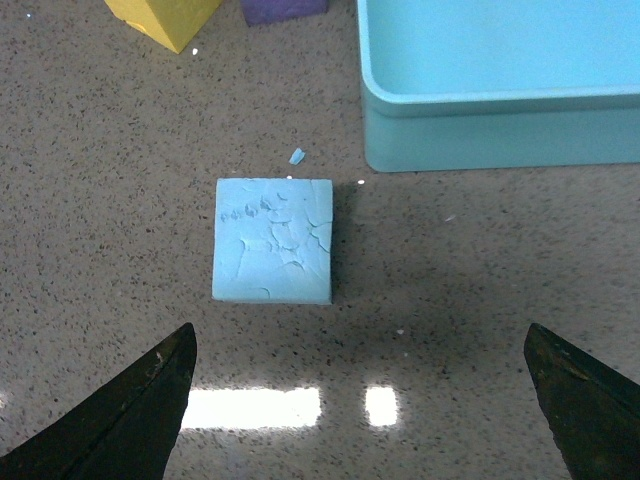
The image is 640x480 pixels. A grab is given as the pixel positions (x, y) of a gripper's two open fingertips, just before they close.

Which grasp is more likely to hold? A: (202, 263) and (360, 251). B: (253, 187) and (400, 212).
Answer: A

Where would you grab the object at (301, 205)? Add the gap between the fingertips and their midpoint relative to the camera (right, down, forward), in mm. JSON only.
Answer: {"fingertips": [[210, 249], [352, 249]], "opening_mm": 79, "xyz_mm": [-22, 3, 220]}

